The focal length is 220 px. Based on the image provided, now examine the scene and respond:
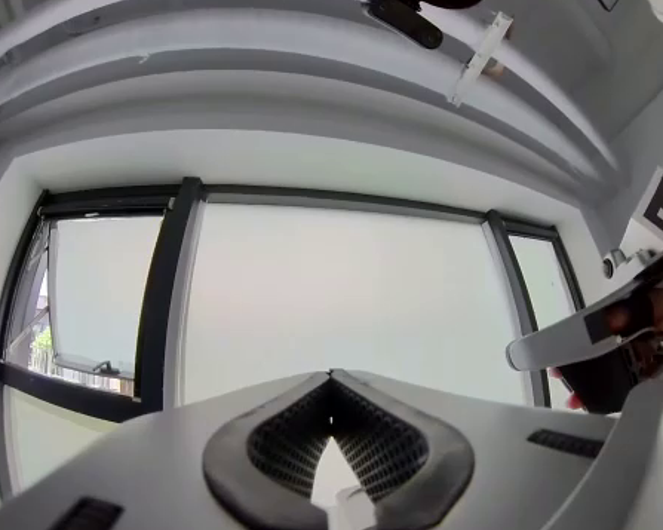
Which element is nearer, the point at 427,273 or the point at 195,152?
the point at 195,152

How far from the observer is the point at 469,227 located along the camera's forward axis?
1.230 metres

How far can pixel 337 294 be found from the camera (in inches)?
34.19

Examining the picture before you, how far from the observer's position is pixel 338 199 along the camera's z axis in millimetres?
1013

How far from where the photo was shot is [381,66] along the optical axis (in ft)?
2.153

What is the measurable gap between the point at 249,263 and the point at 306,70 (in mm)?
788

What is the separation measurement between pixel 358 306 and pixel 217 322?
528 millimetres

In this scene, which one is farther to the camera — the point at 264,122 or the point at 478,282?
the point at 478,282

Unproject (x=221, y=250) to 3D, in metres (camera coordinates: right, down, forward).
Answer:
(-0.435, -0.059, 0.831)

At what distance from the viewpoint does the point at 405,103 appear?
33.11 inches

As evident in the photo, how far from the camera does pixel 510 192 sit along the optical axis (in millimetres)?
1045

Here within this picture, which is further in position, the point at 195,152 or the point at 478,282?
the point at 478,282

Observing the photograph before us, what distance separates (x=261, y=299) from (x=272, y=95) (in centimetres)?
82.3

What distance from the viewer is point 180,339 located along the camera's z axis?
0.647 m

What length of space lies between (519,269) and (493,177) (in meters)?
0.568

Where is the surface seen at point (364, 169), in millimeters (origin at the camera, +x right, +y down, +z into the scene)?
(139, -402, 898)

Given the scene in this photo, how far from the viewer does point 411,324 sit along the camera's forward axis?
88.9cm

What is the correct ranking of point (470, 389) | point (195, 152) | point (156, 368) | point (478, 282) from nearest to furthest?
point (156, 368), point (195, 152), point (470, 389), point (478, 282)

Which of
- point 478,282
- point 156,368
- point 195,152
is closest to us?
point 156,368

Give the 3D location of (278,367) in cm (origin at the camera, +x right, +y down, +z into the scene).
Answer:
(-18.1, 35.0, 71.1)

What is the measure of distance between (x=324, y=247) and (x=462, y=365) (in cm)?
80.4

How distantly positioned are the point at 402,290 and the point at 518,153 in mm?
1174

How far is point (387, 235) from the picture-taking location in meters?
1.050
